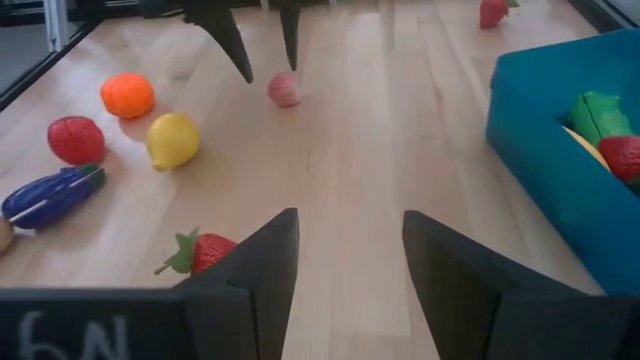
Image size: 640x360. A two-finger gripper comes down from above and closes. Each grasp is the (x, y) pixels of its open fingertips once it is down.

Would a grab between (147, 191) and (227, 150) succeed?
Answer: No

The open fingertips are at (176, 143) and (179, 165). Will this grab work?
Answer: No

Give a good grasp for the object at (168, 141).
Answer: [[143, 172], [215, 135]]

